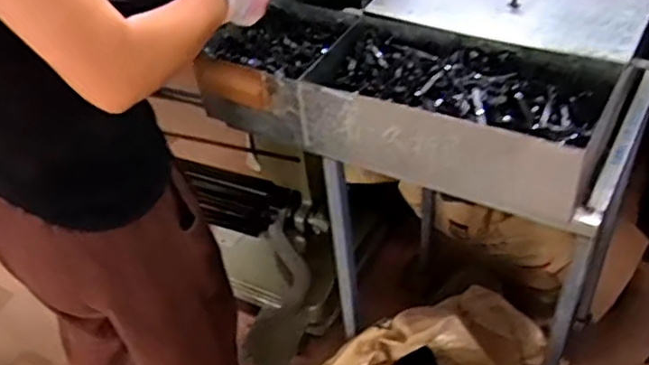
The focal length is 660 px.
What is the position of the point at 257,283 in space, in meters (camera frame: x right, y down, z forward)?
(-0.180, 0.273, 1.765)

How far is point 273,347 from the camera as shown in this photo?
1621mm

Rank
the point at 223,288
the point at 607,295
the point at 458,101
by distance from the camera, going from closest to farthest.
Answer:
the point at 458,101 → the point at 223,288 → the point at 607,295

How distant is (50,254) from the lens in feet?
2.895

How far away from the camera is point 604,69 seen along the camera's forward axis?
0.917 meters

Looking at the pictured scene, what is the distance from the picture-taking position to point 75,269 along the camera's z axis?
2.893 ft

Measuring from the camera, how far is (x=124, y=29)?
673 millimetres

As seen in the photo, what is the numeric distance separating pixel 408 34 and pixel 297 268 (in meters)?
0.858

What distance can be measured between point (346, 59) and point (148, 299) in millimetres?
475

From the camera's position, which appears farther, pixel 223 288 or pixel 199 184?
pixel 199 184

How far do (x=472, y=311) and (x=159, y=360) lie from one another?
0.694 metres

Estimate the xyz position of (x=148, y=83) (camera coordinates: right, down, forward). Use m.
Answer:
(-0.189, -0.106, 0.711)

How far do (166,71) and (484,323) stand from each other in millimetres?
966

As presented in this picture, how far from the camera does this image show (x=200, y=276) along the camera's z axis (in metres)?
1.044

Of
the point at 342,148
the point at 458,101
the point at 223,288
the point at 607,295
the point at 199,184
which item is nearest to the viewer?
the point at 458,101

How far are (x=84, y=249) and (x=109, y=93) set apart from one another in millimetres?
263

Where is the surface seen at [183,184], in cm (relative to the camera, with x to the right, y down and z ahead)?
(-21.5, 0.4, 100.3)

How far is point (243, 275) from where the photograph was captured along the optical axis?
1.769m

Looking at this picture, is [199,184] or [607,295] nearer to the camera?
[199,184]

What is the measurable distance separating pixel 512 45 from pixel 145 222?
0.579m

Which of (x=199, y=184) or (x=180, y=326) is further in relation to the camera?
(x=199, y=184)

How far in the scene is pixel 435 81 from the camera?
93.2cm

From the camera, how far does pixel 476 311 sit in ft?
4.661
